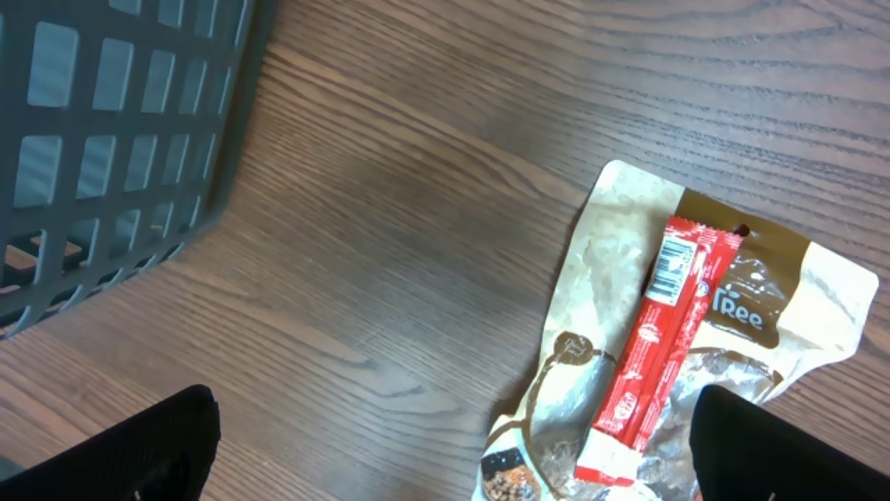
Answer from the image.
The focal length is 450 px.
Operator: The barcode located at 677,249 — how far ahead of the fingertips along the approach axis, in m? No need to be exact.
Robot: 0.13m
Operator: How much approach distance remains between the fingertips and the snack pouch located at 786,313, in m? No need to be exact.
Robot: 0.12m
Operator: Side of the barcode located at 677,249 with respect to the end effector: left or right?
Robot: Right
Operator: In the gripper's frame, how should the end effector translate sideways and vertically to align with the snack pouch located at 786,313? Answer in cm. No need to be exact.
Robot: 18cm to the right and 6cm down
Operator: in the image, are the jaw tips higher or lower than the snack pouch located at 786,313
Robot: Lower
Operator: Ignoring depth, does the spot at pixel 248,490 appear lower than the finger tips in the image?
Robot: Yes
